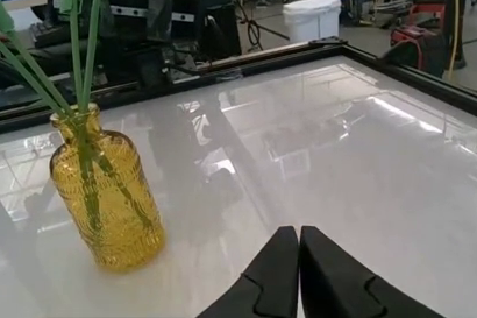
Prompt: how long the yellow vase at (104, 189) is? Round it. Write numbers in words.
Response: thirteen centimetres

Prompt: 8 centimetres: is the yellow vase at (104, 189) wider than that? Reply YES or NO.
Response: NO

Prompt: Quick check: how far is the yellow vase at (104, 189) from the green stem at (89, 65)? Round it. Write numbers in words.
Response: nine centimetres

